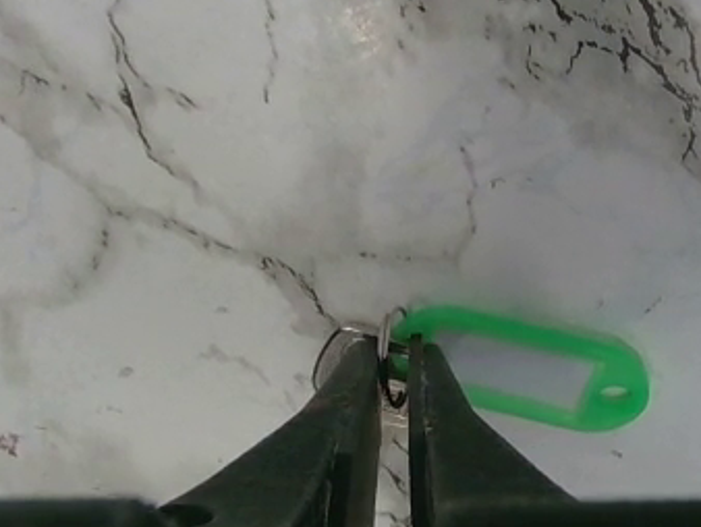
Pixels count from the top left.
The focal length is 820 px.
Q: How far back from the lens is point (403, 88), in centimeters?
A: Approximately 12.8 centimeters.
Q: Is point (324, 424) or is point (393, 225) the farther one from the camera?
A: Point (393, 225).
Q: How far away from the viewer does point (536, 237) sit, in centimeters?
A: Approximately 13.7 centimeters.
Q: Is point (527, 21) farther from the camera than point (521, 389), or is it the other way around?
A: Point (521, 389).
